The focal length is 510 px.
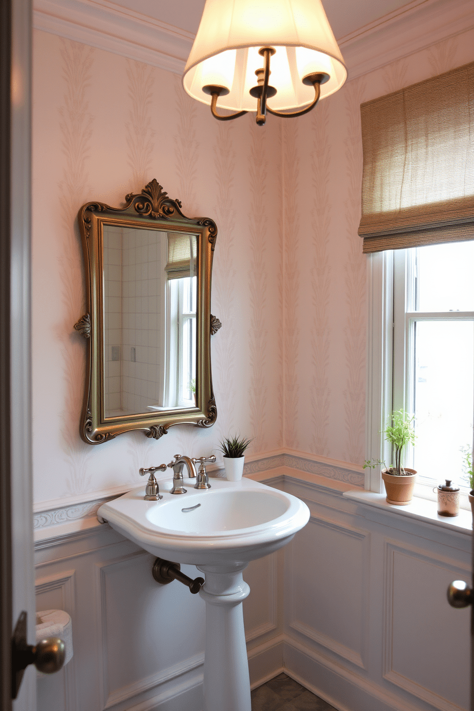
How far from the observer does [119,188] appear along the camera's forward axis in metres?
1.81

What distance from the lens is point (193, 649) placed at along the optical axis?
203cm

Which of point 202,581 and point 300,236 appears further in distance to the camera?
point 300,236

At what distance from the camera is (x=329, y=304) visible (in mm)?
2174

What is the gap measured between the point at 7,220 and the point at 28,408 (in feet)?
0.83

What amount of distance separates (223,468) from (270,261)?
0.95 m

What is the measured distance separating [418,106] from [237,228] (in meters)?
0.83

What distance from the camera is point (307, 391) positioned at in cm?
229

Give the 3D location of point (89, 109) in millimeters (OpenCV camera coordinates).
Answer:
(-506, -841, 1728)

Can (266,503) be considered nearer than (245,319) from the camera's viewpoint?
Yes

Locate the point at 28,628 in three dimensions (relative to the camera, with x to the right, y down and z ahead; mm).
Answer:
(-294, 385, 712)

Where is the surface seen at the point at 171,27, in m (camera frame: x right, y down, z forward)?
(-0.24, -1.20, 1.85)

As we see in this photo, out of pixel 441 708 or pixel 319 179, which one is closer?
pixel 441 708

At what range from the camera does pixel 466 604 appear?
0.78 metres

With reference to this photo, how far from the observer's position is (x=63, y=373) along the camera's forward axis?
1.69 m

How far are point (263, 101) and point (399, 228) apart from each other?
960 millimetres

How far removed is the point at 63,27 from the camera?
5.42ft

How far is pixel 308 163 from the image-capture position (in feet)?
7.32

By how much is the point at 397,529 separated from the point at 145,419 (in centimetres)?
103

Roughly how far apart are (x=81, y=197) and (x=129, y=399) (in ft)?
2.36

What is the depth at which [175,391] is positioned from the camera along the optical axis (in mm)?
1968
